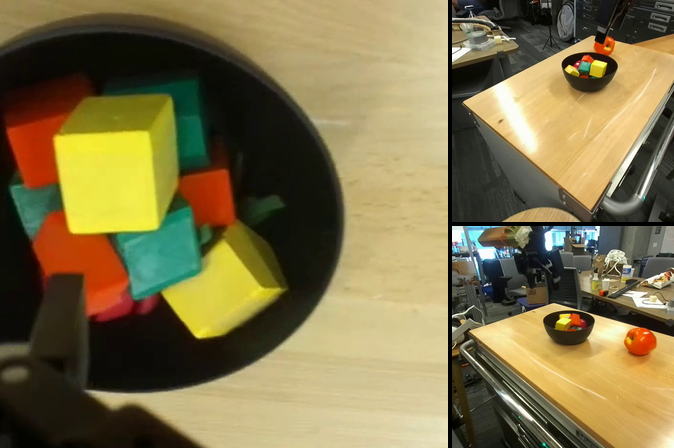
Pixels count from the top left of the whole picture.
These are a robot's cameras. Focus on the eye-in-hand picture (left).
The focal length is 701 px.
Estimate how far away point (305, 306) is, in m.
0.282
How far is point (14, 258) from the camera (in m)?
0.322
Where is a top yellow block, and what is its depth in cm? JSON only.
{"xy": [115, 175], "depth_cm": 23.3}
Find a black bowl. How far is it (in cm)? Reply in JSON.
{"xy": [303, 238], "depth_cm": 28.3}
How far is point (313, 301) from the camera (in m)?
0.278
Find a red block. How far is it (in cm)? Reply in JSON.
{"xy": [39, 134], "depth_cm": 25.7}
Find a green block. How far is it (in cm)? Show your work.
Position in the image: (160, 254)
Edges: (126, 266), (197, 232)
Size in pixels = sqrt((197 - 126)**2 + (266 - 232)**2) = 79 px
Real size ~ 3.0 cm
Distance from the camera = focal length * real size / size in pixels = 701 * 3.0 / 79 = 26.6 cm
